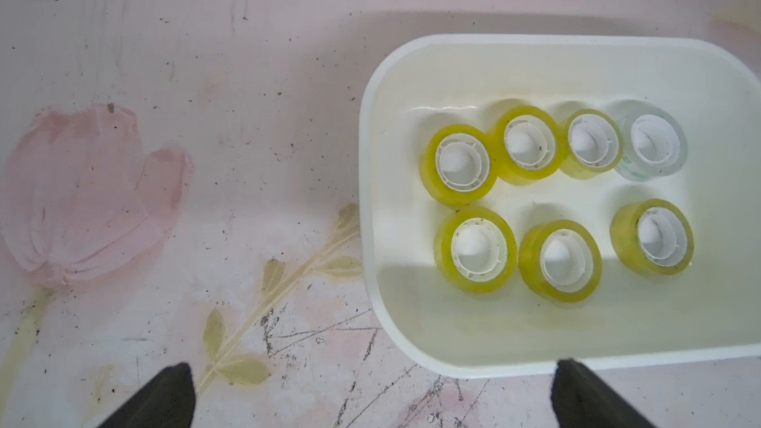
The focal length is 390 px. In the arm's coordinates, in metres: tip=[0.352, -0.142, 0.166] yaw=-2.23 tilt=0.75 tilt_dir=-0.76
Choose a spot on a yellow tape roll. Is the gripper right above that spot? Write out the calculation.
Yellow tape roll: pixel (473, 245)
Going straight down, the gripper lands at: (351, 326)
Error right in the image ≈ 0.081 m
Error up in the image ≈ 0.046 m
Image right, in the arm's axes = (cos(yaw), sin(yaw)) = (cos(-2.23), sin(-2.23)) = (-0.612, -0.790)
Image up, in the arm's axes = (-sin(yaw), cos(yaw)) = (0.790, -0.612)
Move = error right × image right + error up × image up = 0.081 × (-0.612, -0.790) + 0.046 × (0.790, -0.612) = (-0.013, -0.092) m
New position = tip + move = (0.352, -0.142) + (-0.013, -0.092) = (0.339, -0.234) m
Length of the move = √((-0.013)² + (-0.092)²) = 0.093 m
Lined up (within 0.02 m)? 0.093 ≥ 0.02, so no
